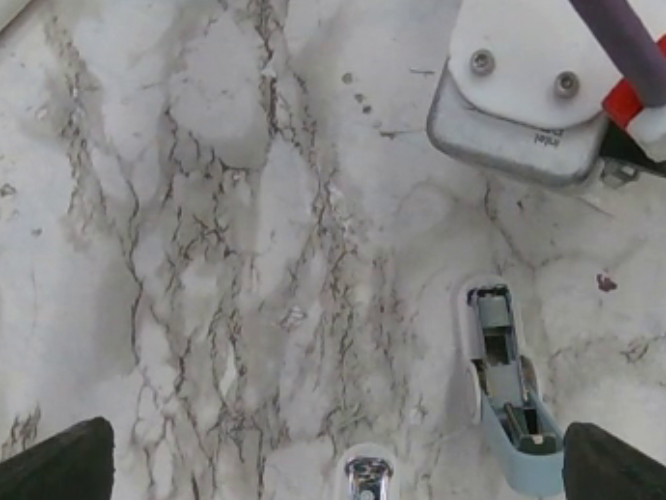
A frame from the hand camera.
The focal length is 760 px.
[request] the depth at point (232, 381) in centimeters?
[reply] 32.8 cm
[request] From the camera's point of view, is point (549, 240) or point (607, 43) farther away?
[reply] point (549, 240)
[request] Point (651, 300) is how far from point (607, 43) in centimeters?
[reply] 23.2 cm
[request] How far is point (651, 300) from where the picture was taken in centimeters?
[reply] 33.5 cm
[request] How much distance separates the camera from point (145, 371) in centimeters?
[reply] 33.0 cm
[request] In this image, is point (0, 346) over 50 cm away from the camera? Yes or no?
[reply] no
